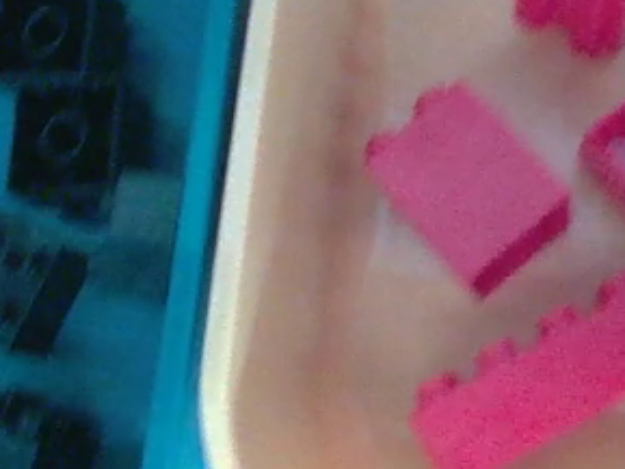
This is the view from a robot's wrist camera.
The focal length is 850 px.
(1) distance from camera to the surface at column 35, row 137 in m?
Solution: 0.236
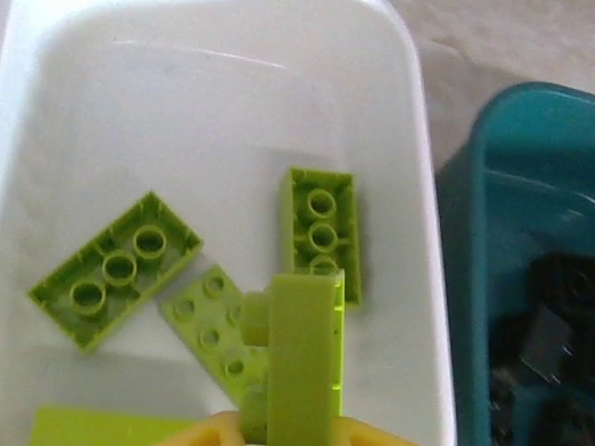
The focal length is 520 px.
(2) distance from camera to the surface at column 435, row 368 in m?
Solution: 0.183
